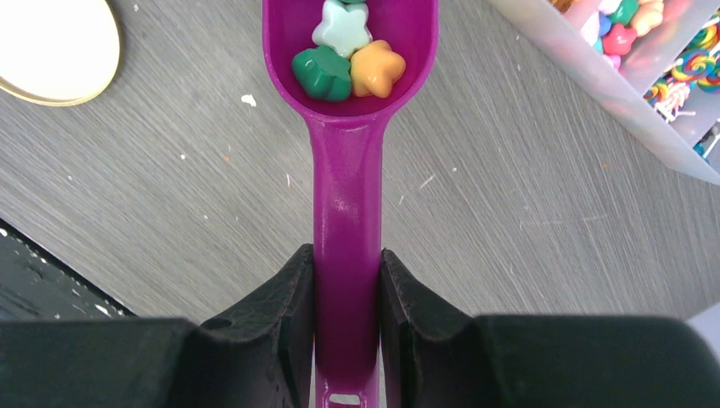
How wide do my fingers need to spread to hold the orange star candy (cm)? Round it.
About 2cm, judging by the image.

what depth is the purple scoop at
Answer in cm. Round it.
I'd say 11cm.

